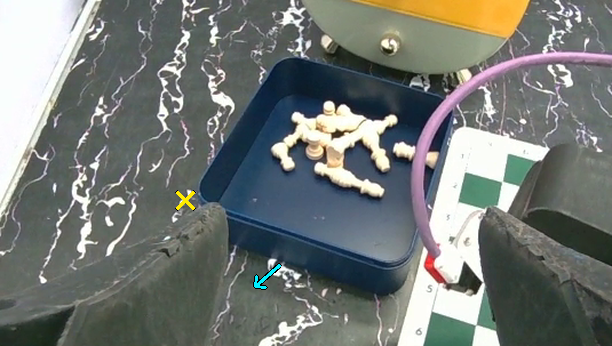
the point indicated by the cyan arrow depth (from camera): 42.2cm
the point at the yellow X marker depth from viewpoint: 47.3cm
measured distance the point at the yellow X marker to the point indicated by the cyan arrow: 11.0cm
